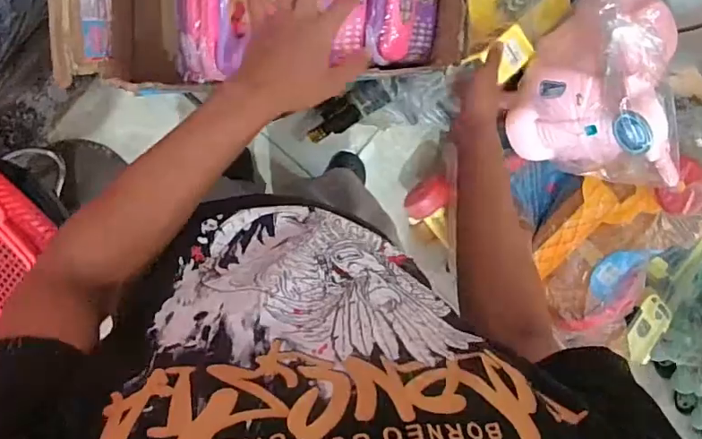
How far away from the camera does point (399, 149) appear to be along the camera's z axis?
60.02 inches

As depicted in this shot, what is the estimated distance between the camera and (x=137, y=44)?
2.446 feet

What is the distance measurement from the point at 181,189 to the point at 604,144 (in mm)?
850

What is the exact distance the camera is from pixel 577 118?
1.005 metres

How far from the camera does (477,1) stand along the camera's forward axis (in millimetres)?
1134

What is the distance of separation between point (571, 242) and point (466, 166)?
741 mm

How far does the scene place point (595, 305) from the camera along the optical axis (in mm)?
1182

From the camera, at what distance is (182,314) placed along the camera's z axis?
13.67 inches

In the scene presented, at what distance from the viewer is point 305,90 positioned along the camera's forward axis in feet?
1.583

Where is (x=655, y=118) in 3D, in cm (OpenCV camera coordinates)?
(54.6, -15.2, 85.9)

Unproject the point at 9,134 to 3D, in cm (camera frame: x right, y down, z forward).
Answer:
(-82.4, -18.9, 114.6)

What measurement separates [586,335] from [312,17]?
1.076 metres

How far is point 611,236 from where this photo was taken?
1168 mm

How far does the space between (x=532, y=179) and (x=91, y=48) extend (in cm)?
101.8

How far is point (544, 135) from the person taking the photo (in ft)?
3.598

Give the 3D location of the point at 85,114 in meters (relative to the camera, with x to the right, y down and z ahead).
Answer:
(-0.654, -0.251, 1.233)
